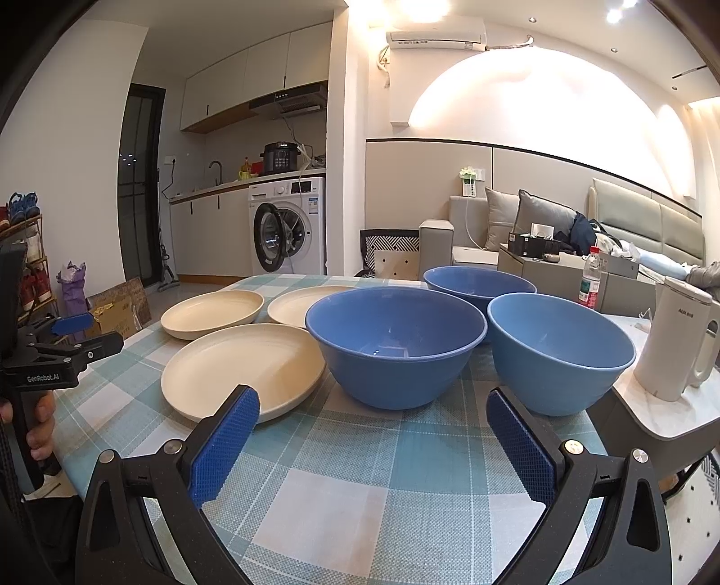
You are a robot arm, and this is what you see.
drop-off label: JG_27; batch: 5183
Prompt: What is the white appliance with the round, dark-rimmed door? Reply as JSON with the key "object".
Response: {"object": "washing machine"}

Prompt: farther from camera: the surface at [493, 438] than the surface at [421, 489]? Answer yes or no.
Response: Yes.

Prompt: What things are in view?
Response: There are blue bowls, cream plates, a checked tablecloth, a white kettle, a bottle, a washing machine, a sofa with cushions and an air conditioner.

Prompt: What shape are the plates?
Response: Round and shallow

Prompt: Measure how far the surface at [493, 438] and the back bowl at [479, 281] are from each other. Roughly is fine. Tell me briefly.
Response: The surface at [493, 438] and the back bowl at [479, 281] sit about 0.29 m from each other.

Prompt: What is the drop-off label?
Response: JG_27

